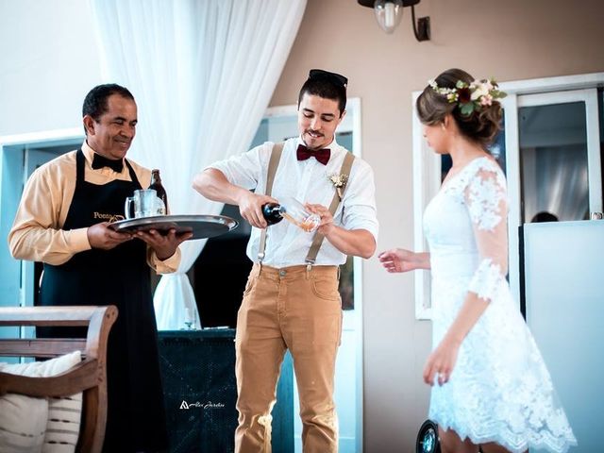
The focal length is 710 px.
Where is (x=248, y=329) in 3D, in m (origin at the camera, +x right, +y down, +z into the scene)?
(-0.19, 0.37, 2.55)

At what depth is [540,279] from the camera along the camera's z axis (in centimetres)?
322

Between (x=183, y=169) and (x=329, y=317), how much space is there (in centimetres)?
199

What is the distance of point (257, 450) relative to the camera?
2514mm

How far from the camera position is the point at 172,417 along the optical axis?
350 cm

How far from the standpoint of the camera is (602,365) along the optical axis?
307cm

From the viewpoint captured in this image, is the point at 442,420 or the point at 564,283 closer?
the point at 442,420

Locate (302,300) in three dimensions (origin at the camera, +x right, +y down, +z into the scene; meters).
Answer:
(0.00, 0.26, 2.51)

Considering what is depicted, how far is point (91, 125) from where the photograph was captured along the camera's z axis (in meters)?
2.61

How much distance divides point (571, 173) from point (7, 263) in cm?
406

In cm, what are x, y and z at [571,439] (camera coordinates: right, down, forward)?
(73, 58, 192)

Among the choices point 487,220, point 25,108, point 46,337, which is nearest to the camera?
point 487,220

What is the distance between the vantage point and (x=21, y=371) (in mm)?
2014

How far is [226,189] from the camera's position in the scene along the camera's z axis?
8.51ft

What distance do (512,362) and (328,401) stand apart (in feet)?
2.67

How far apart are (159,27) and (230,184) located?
2128 mm

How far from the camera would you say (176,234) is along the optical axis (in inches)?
101

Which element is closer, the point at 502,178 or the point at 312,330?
the point at 502,178

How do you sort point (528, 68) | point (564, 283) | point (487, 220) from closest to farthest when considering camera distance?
point (487, 220) < point (564, 283) < point (528, 68)

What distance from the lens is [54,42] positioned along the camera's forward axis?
5.04 m

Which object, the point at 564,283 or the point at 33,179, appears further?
the point at 564,283

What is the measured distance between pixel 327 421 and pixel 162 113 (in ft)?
8.11

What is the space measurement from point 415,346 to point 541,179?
1651 millimetres
